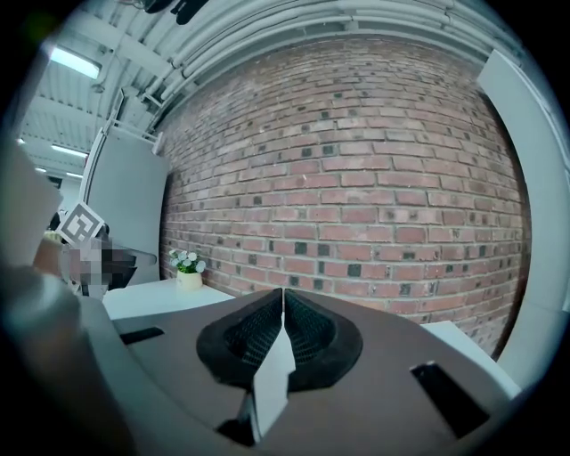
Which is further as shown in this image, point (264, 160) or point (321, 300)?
point (264, 160)

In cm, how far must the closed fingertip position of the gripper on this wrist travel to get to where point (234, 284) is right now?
52.6

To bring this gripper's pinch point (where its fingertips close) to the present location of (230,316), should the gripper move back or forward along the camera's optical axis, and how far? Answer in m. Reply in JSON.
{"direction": "back", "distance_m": 0.045}

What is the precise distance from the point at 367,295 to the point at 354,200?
1.000ft

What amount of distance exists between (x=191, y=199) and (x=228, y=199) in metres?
0.315

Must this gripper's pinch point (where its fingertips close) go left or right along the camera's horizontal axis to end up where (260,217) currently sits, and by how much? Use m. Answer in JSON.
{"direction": "left", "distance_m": 0.083}

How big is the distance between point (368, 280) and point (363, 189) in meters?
0.288

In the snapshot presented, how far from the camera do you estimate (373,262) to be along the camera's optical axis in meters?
0.362

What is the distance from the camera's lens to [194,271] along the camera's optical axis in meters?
0.524

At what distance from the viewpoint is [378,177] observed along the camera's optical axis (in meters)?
0.369

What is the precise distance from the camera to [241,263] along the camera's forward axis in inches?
21.11

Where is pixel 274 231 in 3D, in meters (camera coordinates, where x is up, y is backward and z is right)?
(-0.017, -0.489, -0.033)

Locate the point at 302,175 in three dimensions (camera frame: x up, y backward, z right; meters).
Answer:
(0.181, -0.463, 0.067)

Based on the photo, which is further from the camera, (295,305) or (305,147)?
(305,147)

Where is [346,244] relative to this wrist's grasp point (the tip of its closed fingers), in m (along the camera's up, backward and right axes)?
(-0.004, -0.292, 0.202)

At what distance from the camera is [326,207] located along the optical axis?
1.402 feet

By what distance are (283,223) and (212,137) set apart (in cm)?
71.7

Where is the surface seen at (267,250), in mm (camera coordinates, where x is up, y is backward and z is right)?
(-91, -496, -60)

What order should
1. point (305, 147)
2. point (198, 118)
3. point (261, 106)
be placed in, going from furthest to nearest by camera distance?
point (198, 118), point (261, 106), point (305, 147)

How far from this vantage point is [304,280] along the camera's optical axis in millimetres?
438

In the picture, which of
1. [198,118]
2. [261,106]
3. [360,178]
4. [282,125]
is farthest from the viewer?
[198,118]

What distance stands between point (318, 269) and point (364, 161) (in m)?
0.393

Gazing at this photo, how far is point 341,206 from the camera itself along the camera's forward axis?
41.2cm

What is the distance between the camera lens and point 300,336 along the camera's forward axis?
3.15 inches

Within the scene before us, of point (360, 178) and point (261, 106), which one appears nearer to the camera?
point (360, 178)

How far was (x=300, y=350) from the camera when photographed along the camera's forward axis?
77 millimetres

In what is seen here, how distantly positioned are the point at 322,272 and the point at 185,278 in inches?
22.39
